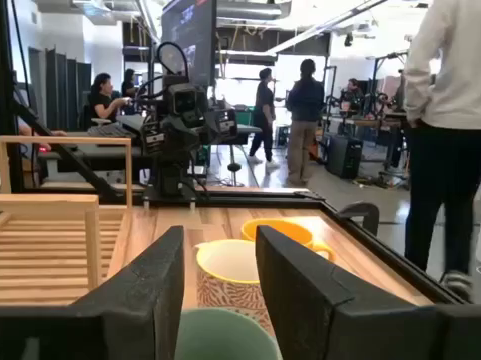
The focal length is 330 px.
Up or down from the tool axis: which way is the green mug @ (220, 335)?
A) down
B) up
A)
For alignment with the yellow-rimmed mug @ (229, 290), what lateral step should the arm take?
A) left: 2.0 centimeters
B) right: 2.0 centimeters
B)
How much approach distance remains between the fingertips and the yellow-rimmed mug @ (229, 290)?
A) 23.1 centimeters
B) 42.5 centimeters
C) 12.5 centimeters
C)
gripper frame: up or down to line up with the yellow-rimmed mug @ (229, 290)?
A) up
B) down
B)
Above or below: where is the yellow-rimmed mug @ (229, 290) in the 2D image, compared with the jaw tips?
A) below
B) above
A)
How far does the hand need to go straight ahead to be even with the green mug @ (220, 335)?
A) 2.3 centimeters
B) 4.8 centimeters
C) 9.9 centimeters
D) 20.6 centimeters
C)
